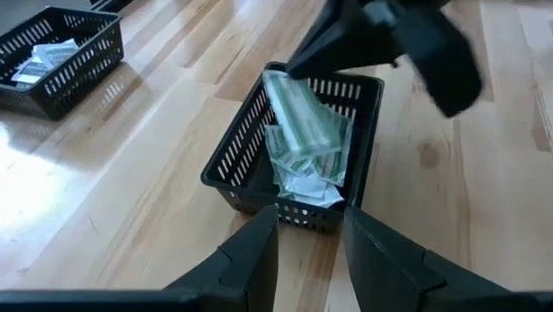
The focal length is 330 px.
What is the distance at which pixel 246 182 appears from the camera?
0.948ft

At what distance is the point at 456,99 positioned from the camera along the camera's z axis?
17.4 cm

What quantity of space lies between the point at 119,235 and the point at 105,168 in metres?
0.08

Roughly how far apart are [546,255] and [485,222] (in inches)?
1.73

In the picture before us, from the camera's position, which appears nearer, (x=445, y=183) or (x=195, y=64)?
(x=445, y=183)

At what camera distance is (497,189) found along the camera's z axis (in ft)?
0.89

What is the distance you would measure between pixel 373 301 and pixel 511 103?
1.200 feet

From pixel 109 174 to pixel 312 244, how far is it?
19.5 cm

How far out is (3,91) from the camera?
1.081 feet

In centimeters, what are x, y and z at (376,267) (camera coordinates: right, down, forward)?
(2.3, 2.6, 7.4)

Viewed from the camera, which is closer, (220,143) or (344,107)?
(220,143)

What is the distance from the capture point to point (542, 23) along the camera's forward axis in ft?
1.50

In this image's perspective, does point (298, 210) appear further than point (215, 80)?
No

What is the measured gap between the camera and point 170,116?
1.172ft

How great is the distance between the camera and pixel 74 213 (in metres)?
0.28

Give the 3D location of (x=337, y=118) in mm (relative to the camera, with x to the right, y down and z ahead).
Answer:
(58, -35, 311)

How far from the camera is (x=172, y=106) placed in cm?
36.8

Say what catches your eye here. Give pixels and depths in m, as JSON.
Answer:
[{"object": "held strip", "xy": [290, 103], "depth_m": 0.254}]
